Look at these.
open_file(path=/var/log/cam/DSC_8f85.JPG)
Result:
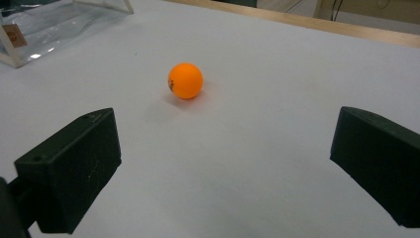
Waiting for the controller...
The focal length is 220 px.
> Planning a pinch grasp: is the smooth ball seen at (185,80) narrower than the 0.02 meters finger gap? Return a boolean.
false
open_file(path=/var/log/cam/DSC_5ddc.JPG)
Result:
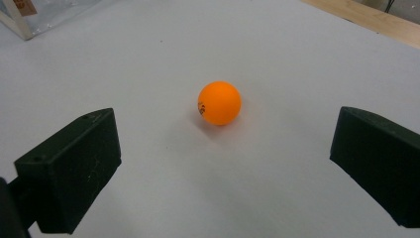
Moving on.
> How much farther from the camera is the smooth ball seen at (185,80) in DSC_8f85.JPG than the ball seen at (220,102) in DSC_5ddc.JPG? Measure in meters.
0.046 meters
